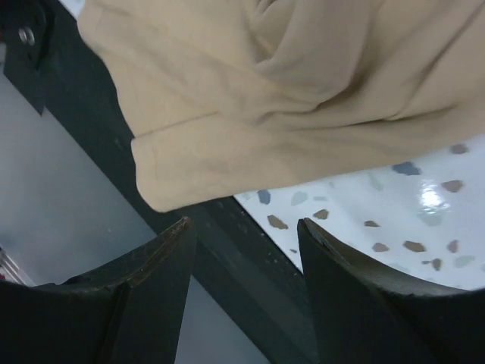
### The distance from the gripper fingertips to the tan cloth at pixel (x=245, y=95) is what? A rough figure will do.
Close to 11 centimeters.

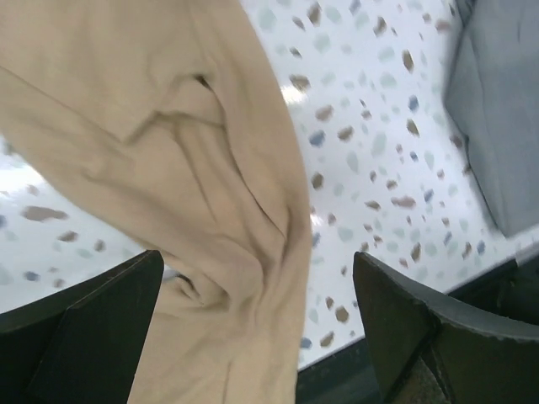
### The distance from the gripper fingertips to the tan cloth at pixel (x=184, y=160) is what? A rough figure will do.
Close to 17 centimeters.

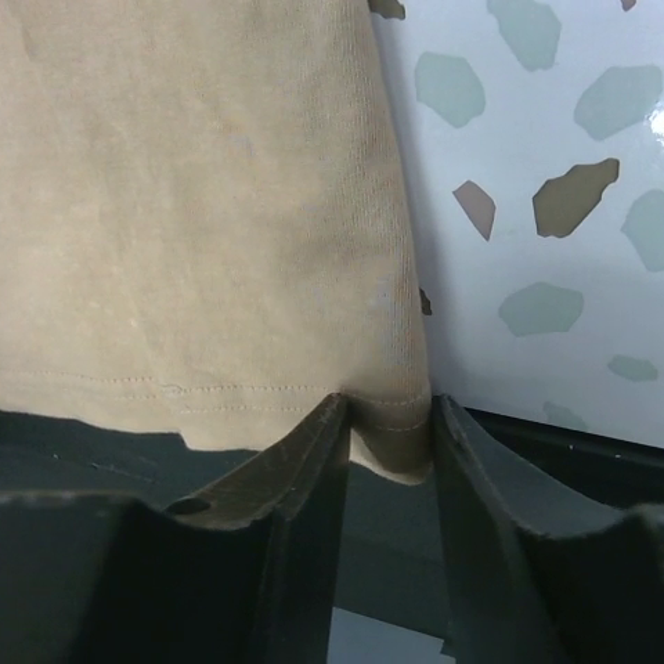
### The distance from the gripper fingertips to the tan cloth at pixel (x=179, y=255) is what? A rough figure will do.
Close to 7 centimeters.

